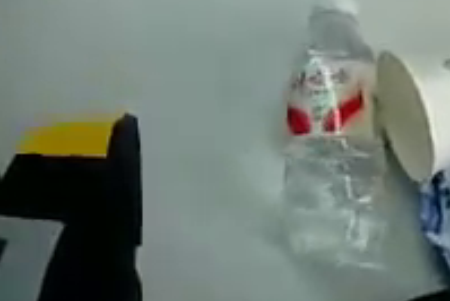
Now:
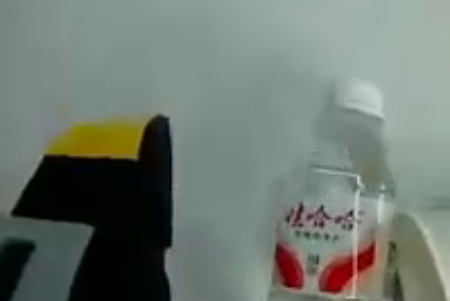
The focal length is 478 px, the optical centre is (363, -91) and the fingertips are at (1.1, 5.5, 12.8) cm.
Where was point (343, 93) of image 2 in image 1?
[324, 2]
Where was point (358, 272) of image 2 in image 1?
[352, 114]
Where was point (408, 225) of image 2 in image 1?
[386, 59]
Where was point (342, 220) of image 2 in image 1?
[335, 77]
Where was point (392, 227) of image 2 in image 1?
[374, 78]
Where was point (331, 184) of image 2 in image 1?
[324, 58]
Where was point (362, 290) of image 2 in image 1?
[358, 129]
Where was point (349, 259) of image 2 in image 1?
[344, 104]
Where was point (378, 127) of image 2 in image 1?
[354, 25]
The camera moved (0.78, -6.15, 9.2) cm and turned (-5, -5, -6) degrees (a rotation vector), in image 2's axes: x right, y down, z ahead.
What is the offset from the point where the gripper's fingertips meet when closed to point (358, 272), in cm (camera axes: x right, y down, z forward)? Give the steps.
In image 1: (352, 114)
Lens distortion: too large to triangulate
Estimated depth ≈ 15.5 cm
Right of the camera ≈ -0.2 cm
Down from the camera ≈ 14.9 cm
Offset = (right, down, depth) − fingertips = (-0.2, 14.9, 15.5) − (1.1, 5.5, 12.8) = (-1.3, 9.4, 2.7) cm
Would closing now pinch that exact spot? no
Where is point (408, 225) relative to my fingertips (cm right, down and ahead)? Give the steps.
In image 1: (386, 59)
Lens distortion: too large to triangulate
Estimated depth ≈ 15.5 cm
Right of the camera ≈ 1.7 cm
Down from the camera ≈ 12.2 cm
Offset = (right, down, depth) − fingertips = (1.7, 12.2, 15.5) − (1.1, 5.5, 12.8) = (0.6, 6.7, 2.7) cm
Would closing now pinch that exact spot? no
